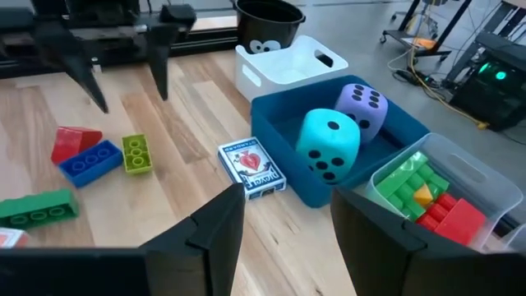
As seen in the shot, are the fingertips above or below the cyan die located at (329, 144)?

below

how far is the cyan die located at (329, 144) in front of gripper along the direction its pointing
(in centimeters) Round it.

approx. 23 centimeters

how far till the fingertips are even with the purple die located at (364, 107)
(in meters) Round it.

approx. 0.32 meters

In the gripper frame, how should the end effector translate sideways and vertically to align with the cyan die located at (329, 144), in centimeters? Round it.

right 8 centimeters, then down 6 centimeters

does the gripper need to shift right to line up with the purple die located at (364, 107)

yes

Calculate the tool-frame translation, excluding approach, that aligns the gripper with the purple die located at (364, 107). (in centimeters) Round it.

right 15 centimeters, then down 3 centimeters

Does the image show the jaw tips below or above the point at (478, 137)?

below

